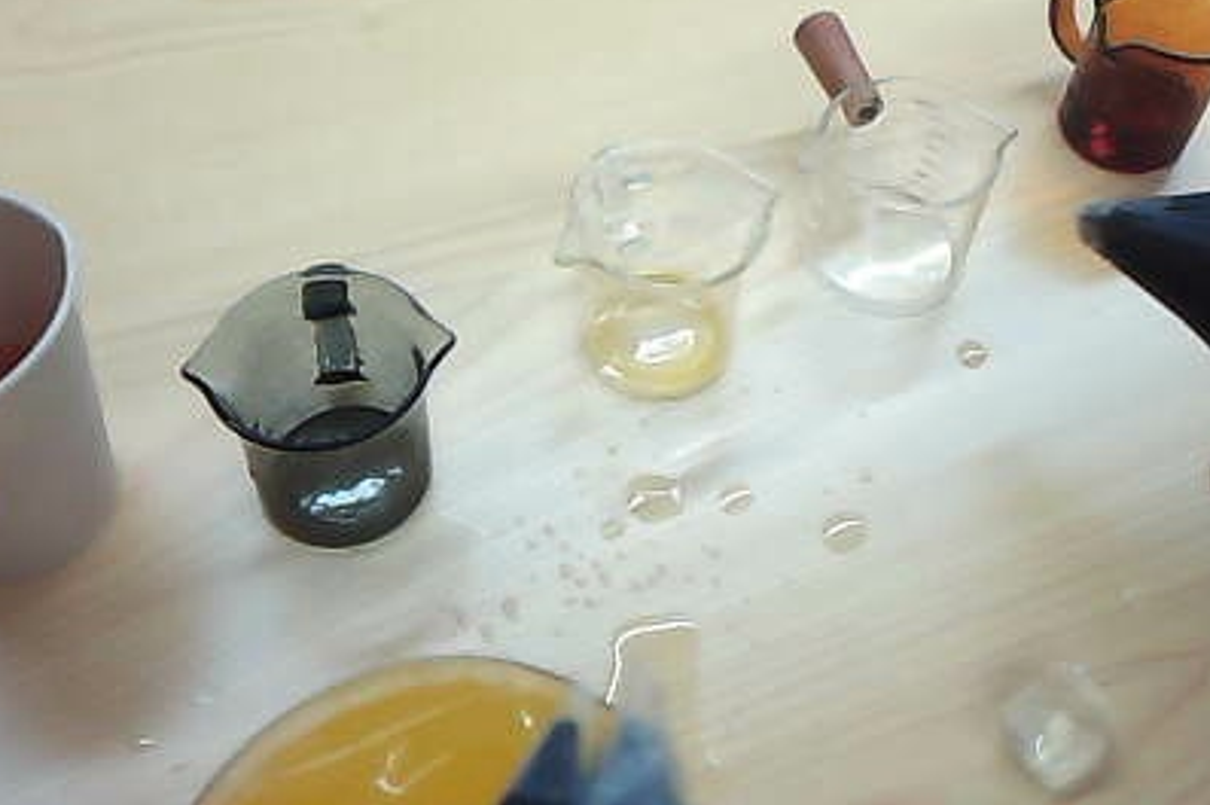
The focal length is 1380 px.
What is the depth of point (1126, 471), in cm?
44.2
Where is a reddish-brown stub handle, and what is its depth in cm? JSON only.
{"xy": [827, 47], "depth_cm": 49.7}
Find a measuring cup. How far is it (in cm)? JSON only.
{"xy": [662, 236], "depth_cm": 48.6}
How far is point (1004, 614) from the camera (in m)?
0.406
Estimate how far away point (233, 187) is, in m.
0.482
